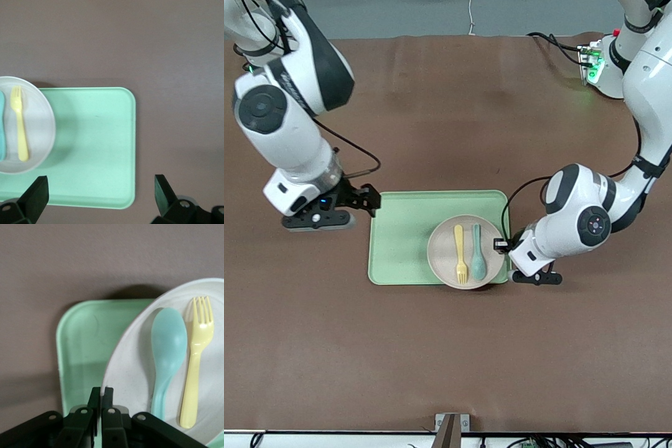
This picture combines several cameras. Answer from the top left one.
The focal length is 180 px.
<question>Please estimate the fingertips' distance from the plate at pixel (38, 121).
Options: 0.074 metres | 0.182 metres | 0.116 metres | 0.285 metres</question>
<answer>0.285 metres</answer>
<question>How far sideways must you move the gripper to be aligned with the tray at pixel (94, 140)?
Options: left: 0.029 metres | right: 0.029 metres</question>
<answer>left: 0.029 metres</answer>
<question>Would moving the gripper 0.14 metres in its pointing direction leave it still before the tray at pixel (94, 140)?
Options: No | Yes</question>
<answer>Yes</answer>
